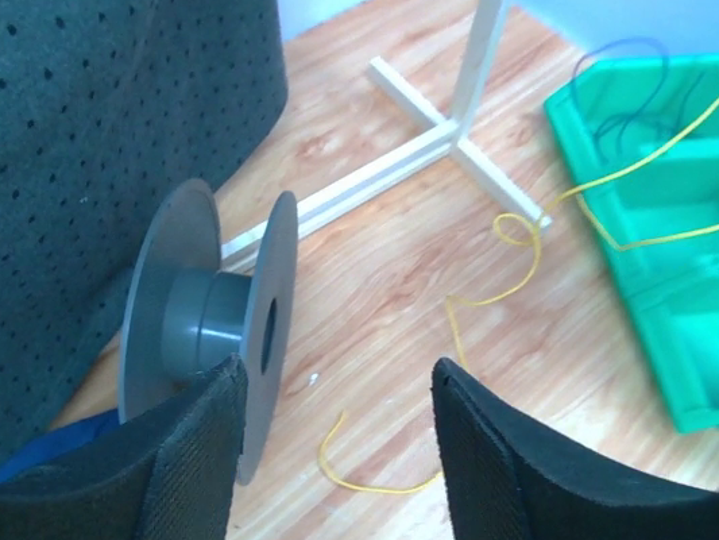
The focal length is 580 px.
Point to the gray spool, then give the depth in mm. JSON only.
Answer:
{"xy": [208, 321], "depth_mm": 335}

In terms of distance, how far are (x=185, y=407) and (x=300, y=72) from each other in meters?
0.626

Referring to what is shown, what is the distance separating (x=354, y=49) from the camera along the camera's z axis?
70.1cm

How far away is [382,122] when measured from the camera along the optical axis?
64.5cm

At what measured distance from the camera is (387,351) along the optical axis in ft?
1.672

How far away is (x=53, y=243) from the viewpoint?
31.6 centimetres

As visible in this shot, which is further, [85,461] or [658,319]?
[658,319]

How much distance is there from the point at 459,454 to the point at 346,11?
71.8cm

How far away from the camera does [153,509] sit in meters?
0.076

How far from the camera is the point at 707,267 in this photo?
481 millimetres

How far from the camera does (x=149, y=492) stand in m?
0.075

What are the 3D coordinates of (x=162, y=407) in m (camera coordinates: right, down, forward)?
(-0.036, 0.025, 0.105)

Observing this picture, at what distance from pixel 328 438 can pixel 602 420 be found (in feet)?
0.759

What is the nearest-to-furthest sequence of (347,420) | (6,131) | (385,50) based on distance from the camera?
(6,131) < (347,420) < (385,50)

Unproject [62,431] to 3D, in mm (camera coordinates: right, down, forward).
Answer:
(-214, 116, 406)

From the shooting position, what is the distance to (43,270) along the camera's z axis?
1.081ft

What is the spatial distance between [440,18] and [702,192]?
36.8cm

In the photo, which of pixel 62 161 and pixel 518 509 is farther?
pixel 62 161
